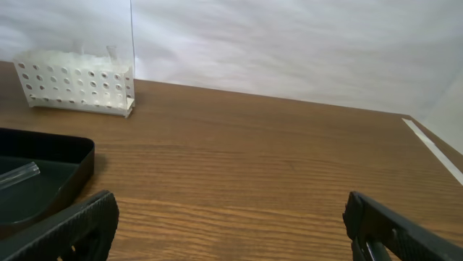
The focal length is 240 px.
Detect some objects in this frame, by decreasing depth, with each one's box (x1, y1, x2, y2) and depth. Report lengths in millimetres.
- clear plastic tube: [106, 46, 119, 66], 560 mm
- white perforated rack: [14, 50, 135, 117], 409 mm
- black tray: [0, 128, 95, 239], 323 mm
- clear plastic tube: [0, 162, 40, 190], 298 mm

